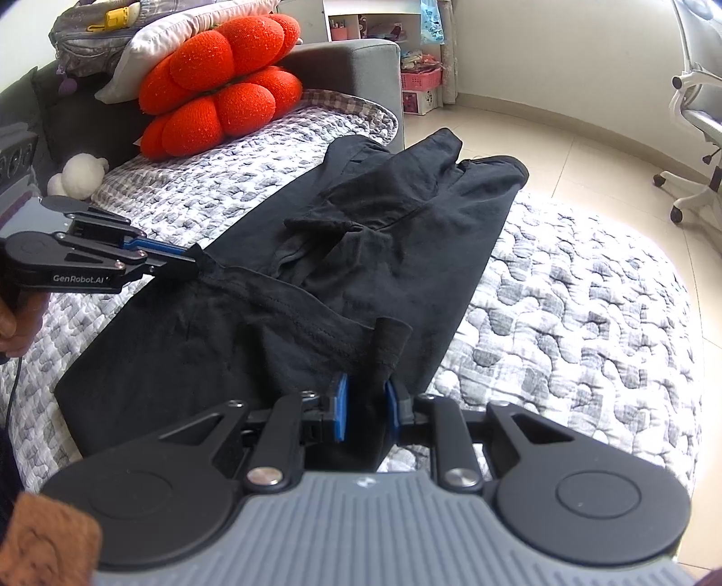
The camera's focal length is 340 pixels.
depth reading for the point at (x=482, y=170)	313 mm
line length the point at (x=158, y=290) to the point at (x=469, y=248)	249 mm
distance between the point at (x=224, y=69) and the point at (x=289, y=277)	518 mm
closest to lens, the point at (x=469, y=248) or the point at (x=344, y=20)	The point at (x=469, y=248)
the point at (x=596, y=277) / the point at (x=344, y=20) distance	1785 mm
the point at (x=289, y=277) depth from viewpoint	242 mm
